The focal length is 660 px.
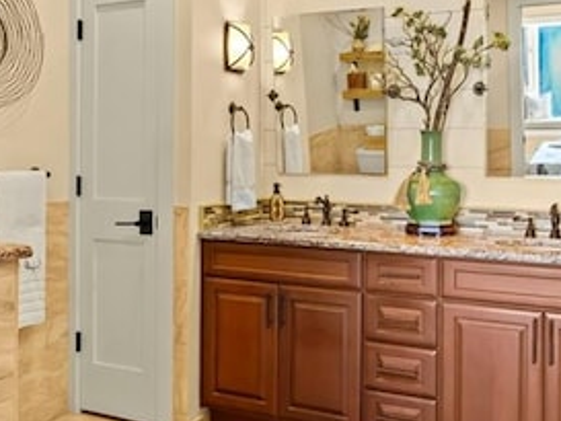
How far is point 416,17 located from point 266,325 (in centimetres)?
168

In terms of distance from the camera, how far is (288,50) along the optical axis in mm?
3600

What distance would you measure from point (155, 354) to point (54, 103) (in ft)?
4.34

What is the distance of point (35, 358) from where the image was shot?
3.35m

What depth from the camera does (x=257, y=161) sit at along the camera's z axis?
3.69m

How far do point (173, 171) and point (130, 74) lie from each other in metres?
0.55

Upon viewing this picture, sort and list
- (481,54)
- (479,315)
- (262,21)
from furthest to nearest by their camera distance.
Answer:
(262,21) > (481,54) > (479,315)

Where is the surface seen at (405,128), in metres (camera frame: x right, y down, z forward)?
(0.66, -0.43, 3.35)

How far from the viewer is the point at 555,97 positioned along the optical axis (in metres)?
2.96

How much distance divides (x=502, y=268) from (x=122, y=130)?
1919 millimetres

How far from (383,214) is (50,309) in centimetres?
172

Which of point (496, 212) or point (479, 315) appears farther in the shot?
point (496, 212)

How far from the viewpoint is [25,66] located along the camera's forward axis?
125 inches

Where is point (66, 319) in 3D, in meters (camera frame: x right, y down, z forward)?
(-1.06, 0.54, 3.49)

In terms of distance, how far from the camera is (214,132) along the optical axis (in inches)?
131

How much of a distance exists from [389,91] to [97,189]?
1558mm

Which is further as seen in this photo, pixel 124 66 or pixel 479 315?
pixel 124 66

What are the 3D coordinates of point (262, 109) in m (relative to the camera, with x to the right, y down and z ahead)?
(-0.10, -0.57, 3.69)

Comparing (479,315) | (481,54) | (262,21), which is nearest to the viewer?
(479,315)

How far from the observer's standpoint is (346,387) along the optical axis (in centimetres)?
292

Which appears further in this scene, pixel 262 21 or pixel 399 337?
pixel 262 21

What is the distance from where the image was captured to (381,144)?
3415 mm

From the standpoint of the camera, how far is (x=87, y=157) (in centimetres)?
342
